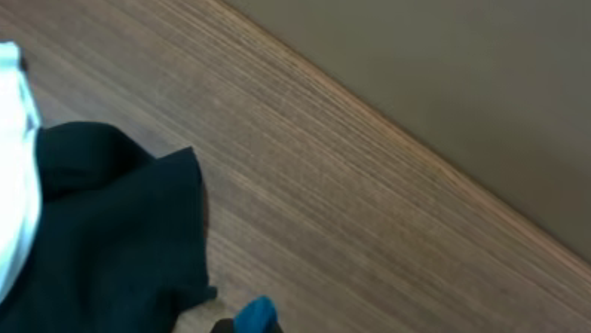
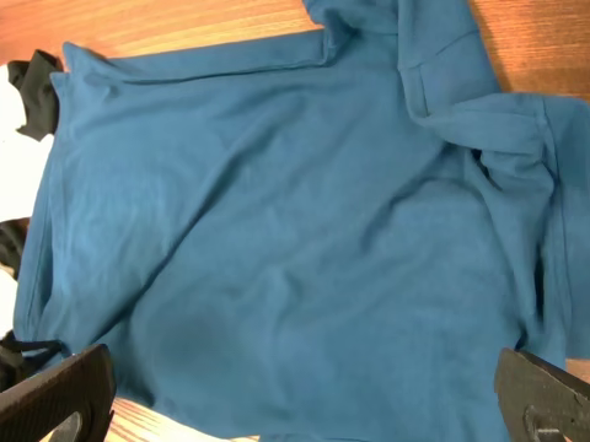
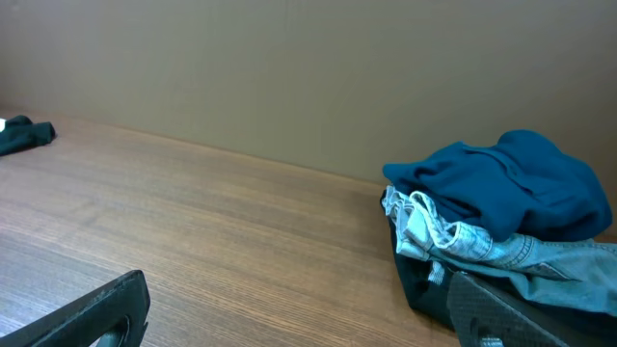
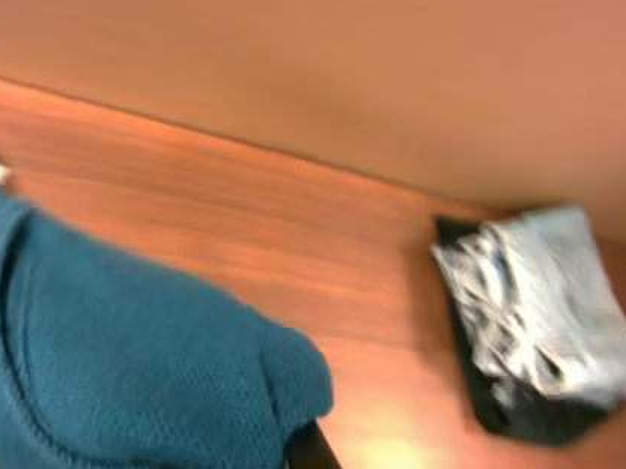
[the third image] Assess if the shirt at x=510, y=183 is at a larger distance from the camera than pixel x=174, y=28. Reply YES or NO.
NO
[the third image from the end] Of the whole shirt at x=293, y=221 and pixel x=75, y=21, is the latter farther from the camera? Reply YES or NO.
YES
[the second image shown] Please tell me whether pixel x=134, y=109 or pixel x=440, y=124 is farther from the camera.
pixel x=134, y=109
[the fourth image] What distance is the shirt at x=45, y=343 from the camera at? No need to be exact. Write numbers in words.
eight centimetres
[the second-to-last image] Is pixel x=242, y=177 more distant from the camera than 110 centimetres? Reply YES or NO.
NO
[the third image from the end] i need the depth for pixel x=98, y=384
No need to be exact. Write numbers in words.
nine centimetres
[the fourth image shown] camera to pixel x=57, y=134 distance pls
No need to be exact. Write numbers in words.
fifty centimetres
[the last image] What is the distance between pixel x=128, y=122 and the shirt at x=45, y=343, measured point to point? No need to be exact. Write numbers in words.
fifty-one centimetres
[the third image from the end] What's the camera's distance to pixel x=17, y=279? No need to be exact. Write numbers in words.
fifty-eight centimetres
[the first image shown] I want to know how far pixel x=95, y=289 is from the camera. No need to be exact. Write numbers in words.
twenty centimetres
